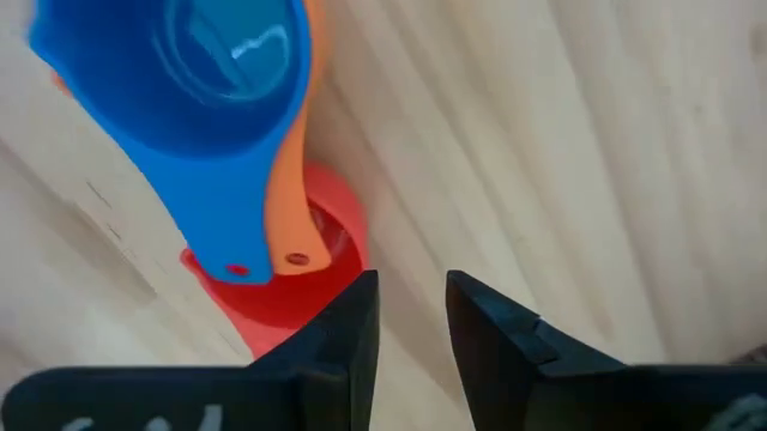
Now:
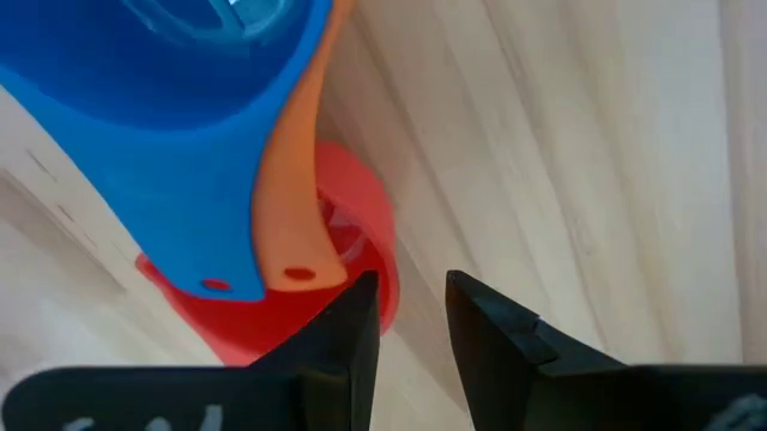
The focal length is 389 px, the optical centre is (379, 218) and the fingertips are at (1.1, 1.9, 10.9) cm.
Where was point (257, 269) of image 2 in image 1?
[268, 257]
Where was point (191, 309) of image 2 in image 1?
[219, 293]
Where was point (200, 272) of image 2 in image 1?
[226, 259]
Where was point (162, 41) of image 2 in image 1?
[196, 103]
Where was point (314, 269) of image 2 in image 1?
[308, 256]
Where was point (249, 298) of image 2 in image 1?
[262, 281]
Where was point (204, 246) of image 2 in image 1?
[233, 237]
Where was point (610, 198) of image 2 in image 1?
[528, 198]
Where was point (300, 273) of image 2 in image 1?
[298, 259]
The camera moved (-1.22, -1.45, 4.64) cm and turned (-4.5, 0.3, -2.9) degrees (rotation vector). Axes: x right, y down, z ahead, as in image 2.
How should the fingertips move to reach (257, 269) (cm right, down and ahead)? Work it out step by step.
Match in image 1: (268, 257)
Lens distortion: small
Corrected for the turn = (268, 257) rotated by (4.5, -0.3, 2.9) degrees = (265, 221)
Disparity in y = 221 - 269 = -48 px
Pixels from centre = 221 - 218 = 3 px
Depth = (focal length * move down - pixels from centre * move ahead) / disparity = (389 * (-1.45) - 3 * 4.64) / (-48) = (-564.05 - 13.92) / (-48) = -577.97 / (-48) = 12.0 cm
Right of the camera = (x - centre x) * depth / focal length = (257 - 379) * 12.0 / 389 = -3.8 cm
Down from the camera = (y - centre y) * depth / focal length = (269 - 218) * 12.0 / 389 = 1.6 cm
From the fingertips = (right, down, depth) - fingertips = (-3.8, 1.6, 12.0) - (1.1, 1.9, 10.9) = (-4.9, -0.3, 1.1) cm
Between the fingers? maybe
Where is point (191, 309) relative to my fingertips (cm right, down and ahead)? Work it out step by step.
Match in image 1: (219, 293)
Lens distortion: small
Corrected for the turn = (219, 293) rotated by (4.5, -0.3, 2.9) degrees = (216, 254)
Disparity in y = 254 - 309 = -55 px
Pixels from centre = 254 - 218 = 36 px
Depth = (focal length * move down - pixels from centre * move ahead) / disparity = (389 * (-1.45) - 36 * 4.64) / (-55) = (-564.05 - 167.04) / (-55) = -731.09 / (-55) = 13.3 cm
Right of the camera = (x - centre x) * depth / focal length = (191 - 379) * 13.3 / 389 = -6.4 cm
Down from the camera = (y - centre y) * depth / focal length = (309 - 218) * 13.3 / 389 = 3.1 cm
From the fingertips = (right, down, depth) - fingertips = (-6.4, 3.1, 13.3) - (1.1, 1.9, 10.9) = (-7.5, 1.2, 2.4) cm
Between the fingers? no
